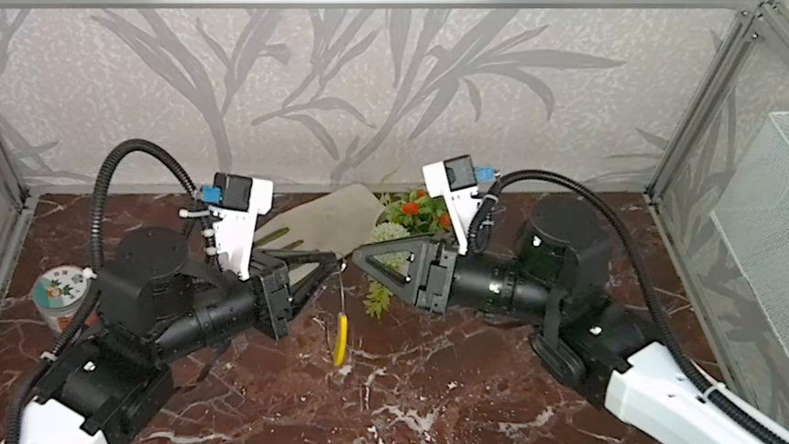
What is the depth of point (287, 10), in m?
1.020
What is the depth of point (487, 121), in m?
1.183
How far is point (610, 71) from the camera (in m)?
1.107
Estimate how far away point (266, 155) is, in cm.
123.9
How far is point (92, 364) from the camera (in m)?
0.529
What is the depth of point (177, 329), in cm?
57.1
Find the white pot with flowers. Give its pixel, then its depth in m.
(408, 214), 0.996 m
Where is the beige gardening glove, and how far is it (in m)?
(335, 220), 1.195 m
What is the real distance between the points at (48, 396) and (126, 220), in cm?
72.7
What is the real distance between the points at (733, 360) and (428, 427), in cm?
52.8
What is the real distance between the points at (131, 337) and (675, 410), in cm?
42.1
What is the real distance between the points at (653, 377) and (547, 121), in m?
0.746
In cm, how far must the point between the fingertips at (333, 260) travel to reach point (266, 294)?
10.9
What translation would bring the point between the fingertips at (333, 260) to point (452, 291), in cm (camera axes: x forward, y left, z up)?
-2.8, -11.2, -2.9
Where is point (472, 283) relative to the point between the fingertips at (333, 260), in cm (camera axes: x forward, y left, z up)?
-3.6, -12.9, -2.1
